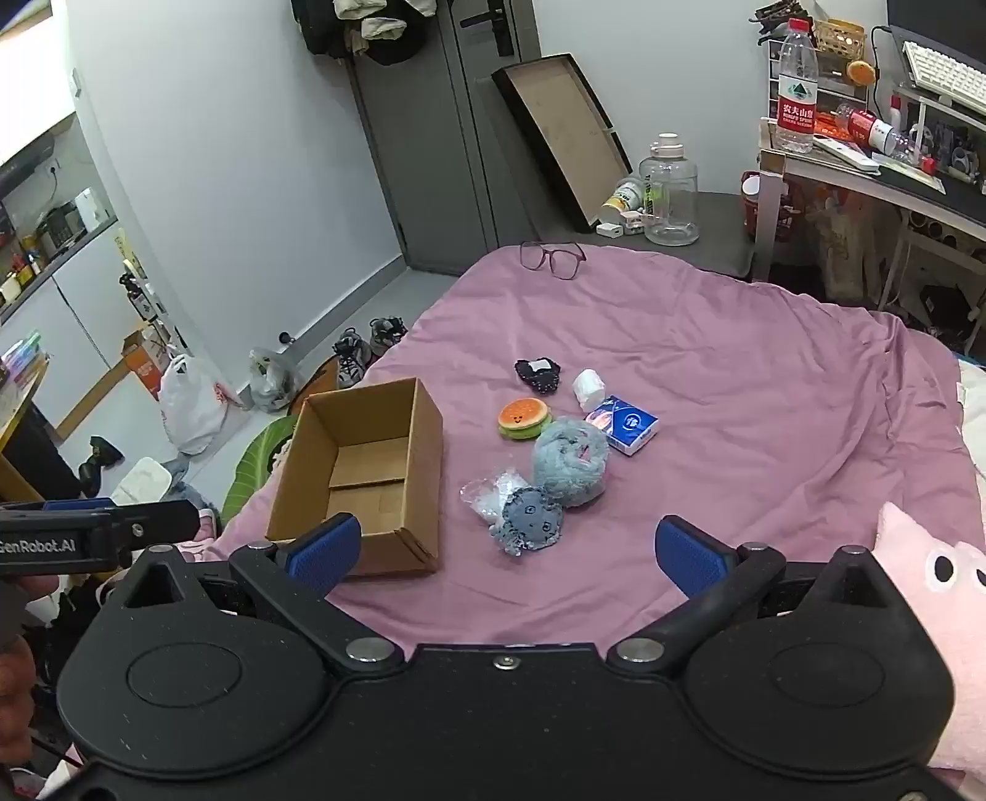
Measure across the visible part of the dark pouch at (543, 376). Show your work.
Real size ~ 5.4 cm
Endpoints: (518, 376), (559, 376)
Size in pixels = 559 - 518 = 41 px
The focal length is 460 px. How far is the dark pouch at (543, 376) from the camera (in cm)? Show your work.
Distance = focal length * real size / size in pixels = 460 * 5.4 / 41 = 60.6 cm
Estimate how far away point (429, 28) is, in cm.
106.2
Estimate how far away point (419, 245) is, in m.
1.829
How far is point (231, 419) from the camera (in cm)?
141.7
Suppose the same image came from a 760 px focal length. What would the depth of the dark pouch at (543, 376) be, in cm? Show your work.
Distance = focal length * real size / size in pixels = 760 * 5.4 / 41 = 100.1 cm
